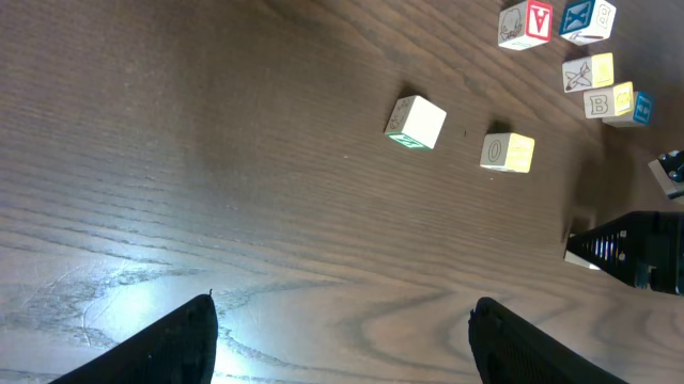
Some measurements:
Along the gripper's own axes, the white green-marked wooden cube at pixel (417, 118) is offset from the fingertips by 5.3 cm to the right, 1.0 cm up and 17.9 cm forward.
Aiming the tool tip at the white block at pixel (526, 20) without moving forward requires 15.0 cm to the right and 7.5 cm up.
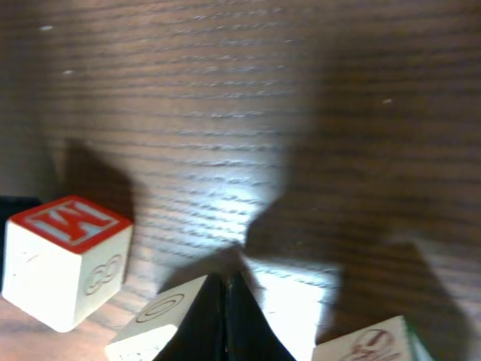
Along the gripper's own axes, the white block at pixel (68, 236) is offset from the fingertips by 4.8 cm to the left, 1.2 cm up and 1.4 cm forward.
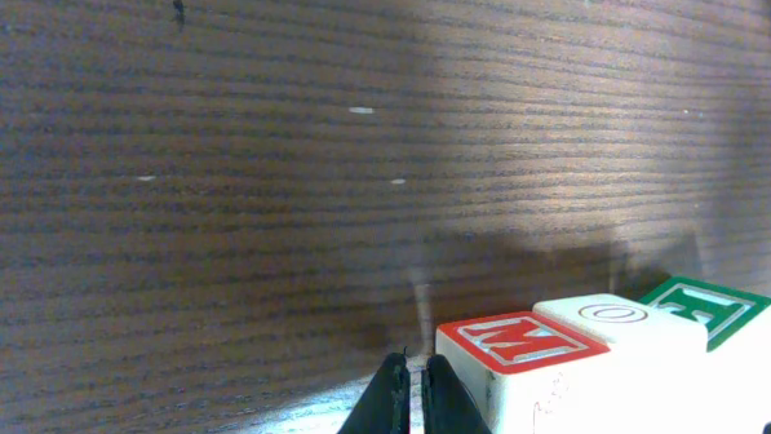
Along the gripper's own axes, the white green-marked wooden cube at pixel (739, 315) is offset from the fingertips by 8.8 cm to the right, 0.2 cm up and 1.9 cm forward.
